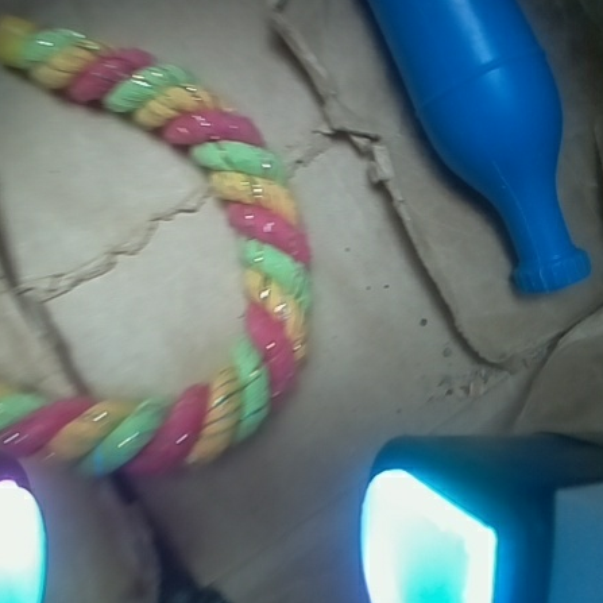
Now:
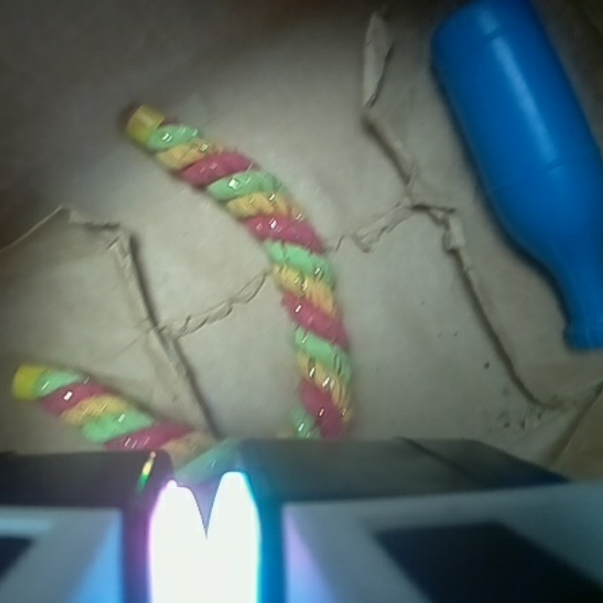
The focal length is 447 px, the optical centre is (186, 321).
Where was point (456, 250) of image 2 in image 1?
[384, 182]
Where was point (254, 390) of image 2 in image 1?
[146, 365]
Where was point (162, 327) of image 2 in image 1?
[24, 288]
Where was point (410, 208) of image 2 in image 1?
[329, 136]
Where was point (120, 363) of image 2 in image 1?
out of view
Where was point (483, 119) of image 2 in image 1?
[408, 20]
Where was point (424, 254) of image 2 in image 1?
[345, 192]
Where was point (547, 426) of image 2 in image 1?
[497, 392]
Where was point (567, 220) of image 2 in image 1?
[512, 134]
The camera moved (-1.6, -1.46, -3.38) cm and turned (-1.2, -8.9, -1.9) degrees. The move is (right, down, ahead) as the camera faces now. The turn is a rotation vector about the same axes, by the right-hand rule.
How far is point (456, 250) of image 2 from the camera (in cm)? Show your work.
Same point in image 1: (384, 182)
Lens distortion: too large to triangulate
Depth by eye ≈ 14.7 cm
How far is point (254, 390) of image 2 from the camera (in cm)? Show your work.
Same point in image 1: (146, 365)
Lens distortion: small
With the camera's turn undone = (146, 365) rotated by (1.2, 8.9, 1.9) degrees = (214, 355)
Disparity in x = 214 − 254 = -40 px
Pixels from centre = 214 − 186 = 28 px
Depth = (focal length × move right − pixels from centre × move ahead) / disparity = (447 × (-1.6) − 28 × (-3.38)) / (-40) = (-715.2 − (-94.64)) / (-40) = -620.56 / (-40) = 15.5 cm
